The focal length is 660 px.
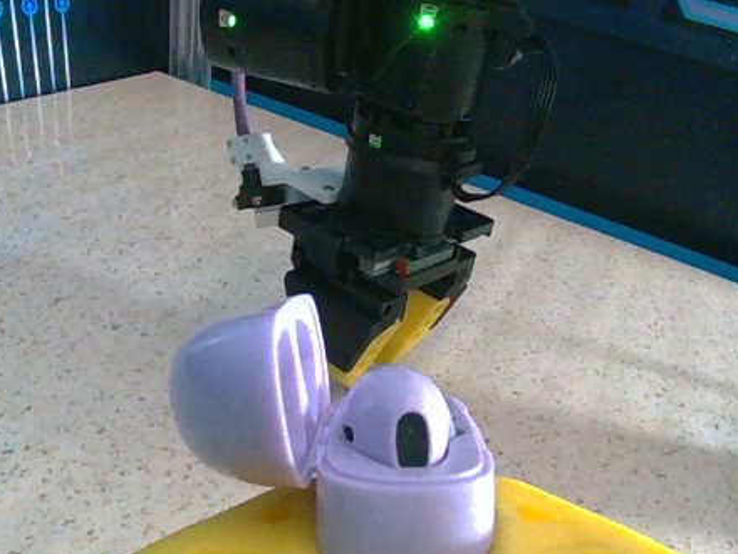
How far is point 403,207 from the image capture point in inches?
11.95

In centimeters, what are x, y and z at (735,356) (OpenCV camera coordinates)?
(27.7, 6.0, 47.9)

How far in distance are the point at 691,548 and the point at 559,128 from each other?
17.97 inches

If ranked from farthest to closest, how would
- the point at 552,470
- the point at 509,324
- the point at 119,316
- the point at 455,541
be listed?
the point at 509,324
the point at 119,316
the point at 552,470
the point at 455,541

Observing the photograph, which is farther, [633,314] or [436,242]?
[633,314]

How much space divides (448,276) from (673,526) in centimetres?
17.5

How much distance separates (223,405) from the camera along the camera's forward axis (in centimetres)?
7.0

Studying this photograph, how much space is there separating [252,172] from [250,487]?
0.538 ft

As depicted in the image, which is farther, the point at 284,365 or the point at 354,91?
the point at 354,91

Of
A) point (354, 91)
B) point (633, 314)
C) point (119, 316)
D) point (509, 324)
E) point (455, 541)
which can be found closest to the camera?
point (455, 541)

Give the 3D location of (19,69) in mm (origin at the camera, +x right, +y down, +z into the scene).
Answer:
(-341, -202, 648)

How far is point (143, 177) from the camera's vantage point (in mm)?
561

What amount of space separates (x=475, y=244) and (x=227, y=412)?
0.504 m

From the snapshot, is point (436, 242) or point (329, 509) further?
point (436, 242)

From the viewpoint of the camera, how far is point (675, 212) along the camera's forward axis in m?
0.647

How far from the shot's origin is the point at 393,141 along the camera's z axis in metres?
0.291

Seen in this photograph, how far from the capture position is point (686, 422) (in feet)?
1.325

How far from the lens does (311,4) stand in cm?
27.1

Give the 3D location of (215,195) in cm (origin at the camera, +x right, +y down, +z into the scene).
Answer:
(-12.9, -6.8, 55.6)

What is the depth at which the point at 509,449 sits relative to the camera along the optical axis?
1.180 feet

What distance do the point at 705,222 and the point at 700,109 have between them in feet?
0.366

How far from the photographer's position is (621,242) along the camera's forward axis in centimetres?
61.6

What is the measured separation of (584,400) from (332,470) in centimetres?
37.0
